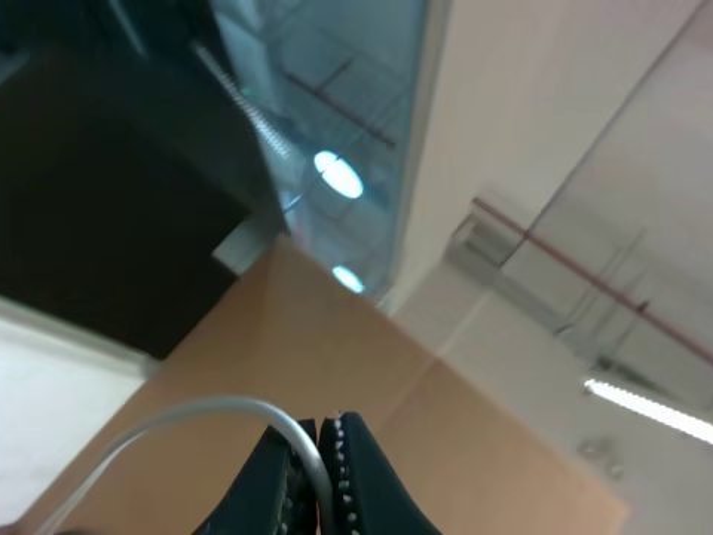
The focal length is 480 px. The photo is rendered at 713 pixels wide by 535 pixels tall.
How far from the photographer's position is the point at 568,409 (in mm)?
3513

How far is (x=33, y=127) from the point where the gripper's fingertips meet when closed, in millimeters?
592

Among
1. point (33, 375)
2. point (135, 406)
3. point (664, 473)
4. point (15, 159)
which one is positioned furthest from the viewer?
point (664, 473)

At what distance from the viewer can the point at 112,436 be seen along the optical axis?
2.986ft

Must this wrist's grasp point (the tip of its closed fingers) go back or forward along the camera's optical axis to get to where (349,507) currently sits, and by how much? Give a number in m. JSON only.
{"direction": "back", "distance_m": 0.031}

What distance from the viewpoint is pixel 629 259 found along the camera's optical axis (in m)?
3.46

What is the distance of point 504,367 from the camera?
11.826ft

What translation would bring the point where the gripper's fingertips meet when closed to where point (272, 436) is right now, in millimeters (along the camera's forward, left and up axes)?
(-15, 5, 6)

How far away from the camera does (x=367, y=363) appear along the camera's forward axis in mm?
949

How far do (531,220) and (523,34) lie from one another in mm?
1956

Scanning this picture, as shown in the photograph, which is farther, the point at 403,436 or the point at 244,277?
the point at 244,277

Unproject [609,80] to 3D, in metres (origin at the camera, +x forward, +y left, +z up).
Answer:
(2.410, -1.214, 0.898)

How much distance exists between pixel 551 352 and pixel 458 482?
9.915ft

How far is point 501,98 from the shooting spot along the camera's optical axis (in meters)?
1.73

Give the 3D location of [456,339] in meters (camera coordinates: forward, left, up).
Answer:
(3.675, -0.741, -0.538)

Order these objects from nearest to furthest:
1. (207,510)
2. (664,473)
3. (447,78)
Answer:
(207,510) → (447,78) → (664,473)

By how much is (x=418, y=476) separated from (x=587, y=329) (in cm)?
297.9

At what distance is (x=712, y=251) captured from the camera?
3.17 metres

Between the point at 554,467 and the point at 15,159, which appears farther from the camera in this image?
the point at 554,467

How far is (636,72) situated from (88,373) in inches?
117.09

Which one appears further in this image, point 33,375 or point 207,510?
point 207,510

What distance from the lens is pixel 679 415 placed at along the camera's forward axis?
3.32 metres

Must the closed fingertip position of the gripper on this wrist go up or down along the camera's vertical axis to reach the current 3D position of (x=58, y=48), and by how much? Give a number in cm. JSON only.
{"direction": "up", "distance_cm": 27.3}

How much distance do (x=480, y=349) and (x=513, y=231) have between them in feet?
2.95

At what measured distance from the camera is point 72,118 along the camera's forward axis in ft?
1.81

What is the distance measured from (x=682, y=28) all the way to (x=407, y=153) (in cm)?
180.9

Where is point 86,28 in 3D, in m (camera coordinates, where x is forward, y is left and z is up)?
(0.511, 0.300, 0.266)
